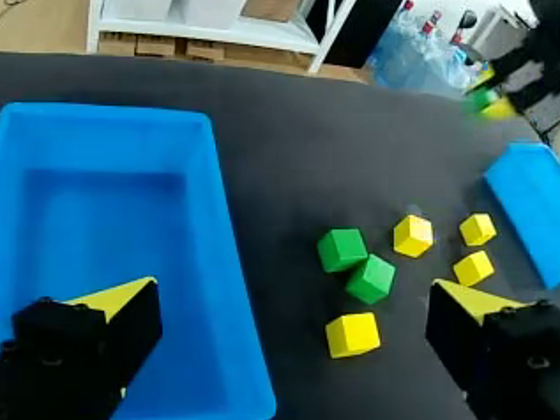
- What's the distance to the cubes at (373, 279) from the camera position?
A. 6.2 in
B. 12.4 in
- B. 12.4 in
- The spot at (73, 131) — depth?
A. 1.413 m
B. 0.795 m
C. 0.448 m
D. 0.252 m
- D. 0.252 m
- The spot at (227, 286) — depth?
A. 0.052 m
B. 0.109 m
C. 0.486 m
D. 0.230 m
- D. 0.230 m
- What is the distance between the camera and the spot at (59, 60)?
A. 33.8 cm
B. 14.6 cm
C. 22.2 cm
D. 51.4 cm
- A. 33.8 cm
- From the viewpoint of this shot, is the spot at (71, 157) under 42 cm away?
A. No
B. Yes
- B. Yes
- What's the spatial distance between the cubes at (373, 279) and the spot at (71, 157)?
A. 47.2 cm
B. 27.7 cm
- B. 27.7 cm
